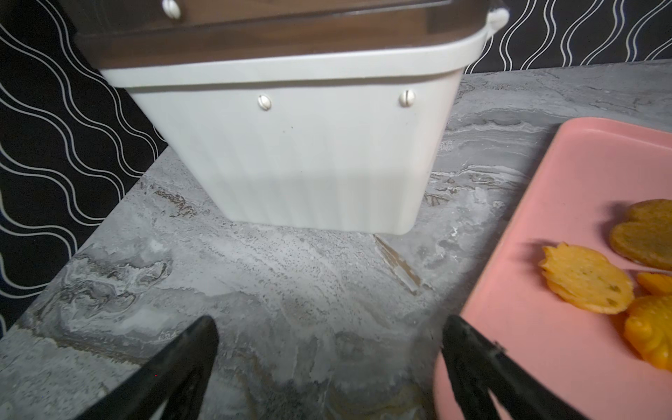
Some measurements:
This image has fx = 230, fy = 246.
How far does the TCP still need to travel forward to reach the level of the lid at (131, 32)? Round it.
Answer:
6 centimeters
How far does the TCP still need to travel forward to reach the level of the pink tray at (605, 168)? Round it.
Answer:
13 centimeters
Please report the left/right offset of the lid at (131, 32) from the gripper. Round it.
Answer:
Left by 8 centimeters
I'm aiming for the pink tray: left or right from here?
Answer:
Right
